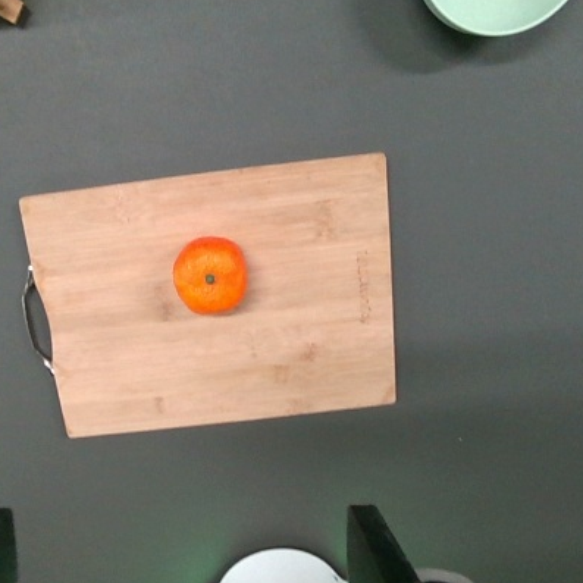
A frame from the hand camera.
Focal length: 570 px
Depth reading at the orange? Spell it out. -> Nineteen inches.
